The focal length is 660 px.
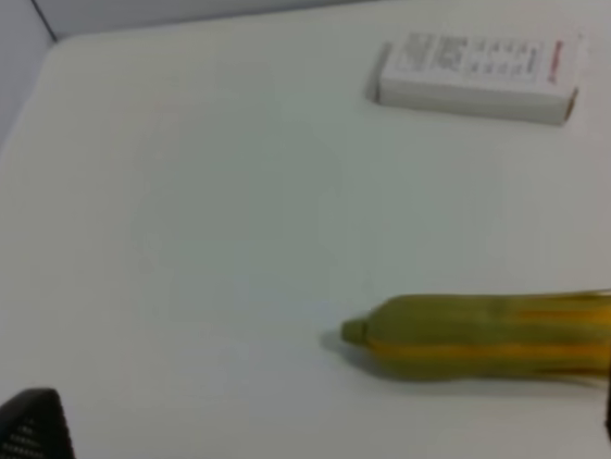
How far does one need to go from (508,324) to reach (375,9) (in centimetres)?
39.4

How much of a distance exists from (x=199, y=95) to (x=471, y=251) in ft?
0.947

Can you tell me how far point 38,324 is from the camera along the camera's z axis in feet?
1.471

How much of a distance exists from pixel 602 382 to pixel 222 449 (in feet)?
0.714

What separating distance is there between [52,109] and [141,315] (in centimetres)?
26.1

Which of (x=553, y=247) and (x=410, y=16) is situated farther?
(x=410, y=16)

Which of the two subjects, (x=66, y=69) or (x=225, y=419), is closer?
(x=225, y=419)

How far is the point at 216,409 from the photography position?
15.40 inches

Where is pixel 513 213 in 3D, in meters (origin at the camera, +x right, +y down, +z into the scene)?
(0.146, -0.011, 0.459)

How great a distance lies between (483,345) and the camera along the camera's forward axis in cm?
36.6

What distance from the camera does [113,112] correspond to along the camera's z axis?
1.935 feet

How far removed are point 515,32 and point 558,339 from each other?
0.340 meters

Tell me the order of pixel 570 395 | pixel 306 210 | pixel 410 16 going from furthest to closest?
pixel 410 16 > pixel 306 210 > pixel 570 395

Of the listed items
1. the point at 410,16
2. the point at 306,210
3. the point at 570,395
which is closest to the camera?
the point at 570,395

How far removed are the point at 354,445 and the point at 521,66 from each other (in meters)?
0.325

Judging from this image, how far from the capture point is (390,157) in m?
0.510

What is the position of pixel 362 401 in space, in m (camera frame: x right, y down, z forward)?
(0.033, 0.100, 0.383)

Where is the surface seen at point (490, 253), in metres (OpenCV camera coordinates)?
(0.124, 0.016, 0.439)

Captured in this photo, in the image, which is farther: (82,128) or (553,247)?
(82,128)

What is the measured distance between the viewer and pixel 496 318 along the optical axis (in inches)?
14.37

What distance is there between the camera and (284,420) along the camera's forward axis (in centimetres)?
38.1

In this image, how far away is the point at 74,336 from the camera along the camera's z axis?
43.8cm

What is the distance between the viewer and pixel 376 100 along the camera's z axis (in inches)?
21.90
